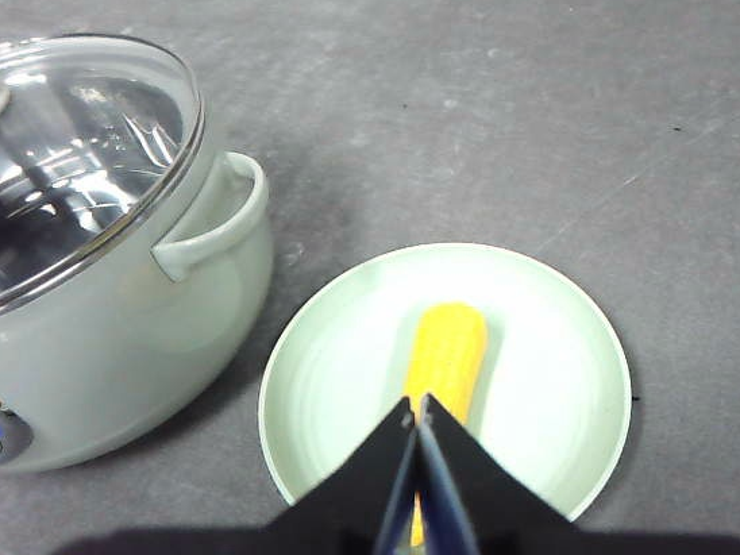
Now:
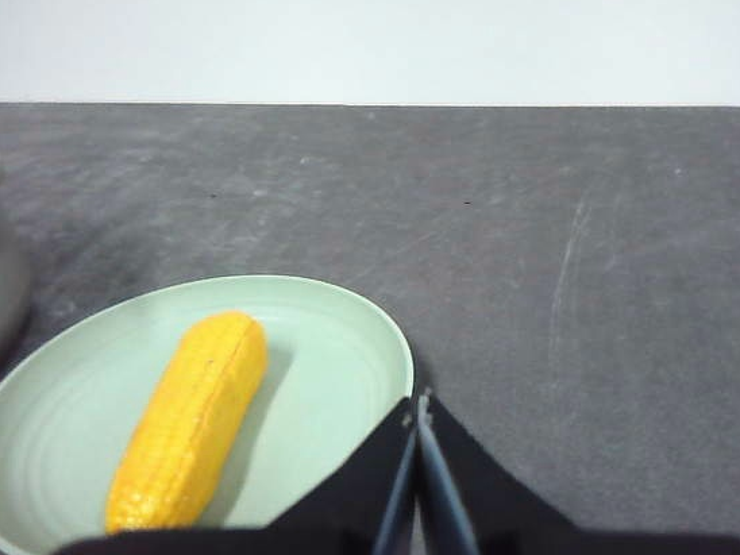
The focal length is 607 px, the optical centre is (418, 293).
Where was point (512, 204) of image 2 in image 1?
[731, 136]
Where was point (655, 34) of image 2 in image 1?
out of view
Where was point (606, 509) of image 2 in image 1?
out of view
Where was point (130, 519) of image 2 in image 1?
hidden
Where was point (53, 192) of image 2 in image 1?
[253, 92]
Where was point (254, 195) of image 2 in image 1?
[445, 106]
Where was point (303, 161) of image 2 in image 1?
[491, 54]
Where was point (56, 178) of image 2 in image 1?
[251, 73]
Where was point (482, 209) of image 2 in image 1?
[695, 142]
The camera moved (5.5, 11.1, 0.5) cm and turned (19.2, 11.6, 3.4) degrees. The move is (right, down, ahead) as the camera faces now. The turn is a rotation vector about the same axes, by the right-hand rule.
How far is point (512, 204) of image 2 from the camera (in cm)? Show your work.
Same point in image 1: (731, 136)
Lens distortion: small
With the camera's turn undone = (731, 136) rotated by (-19.2, -11.6, -3.4) degrees = (578, 334)
Disparity in y = 334 - 204 = 130 px
Pixels from centre = 334 - 293 = 41 px
Depth = (focal length · move down - pixels from centre · move ahead) / disparity = (607 · 11.1 - 41 · 0.5) / 130 = (6737.7 - 20.5) / 130 = 6717.2 / 130 = 51.7 cm
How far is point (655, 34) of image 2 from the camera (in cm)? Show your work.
Same point in image 1: out of view, so can't triangulate
Depth by eye ≈ 68.1 cm
